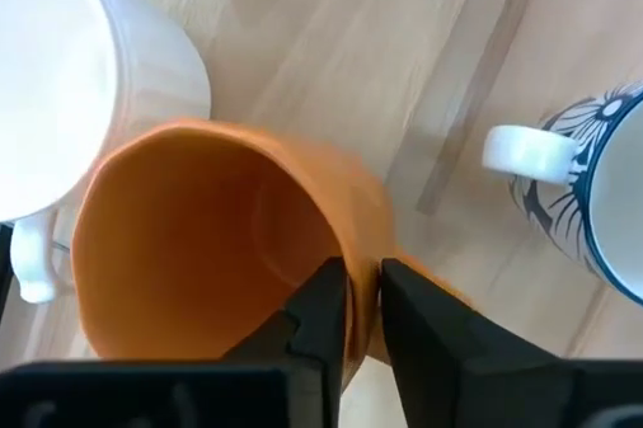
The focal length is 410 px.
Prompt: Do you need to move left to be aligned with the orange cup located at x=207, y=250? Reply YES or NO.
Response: YES

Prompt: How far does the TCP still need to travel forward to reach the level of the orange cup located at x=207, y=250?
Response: 0.050 meters

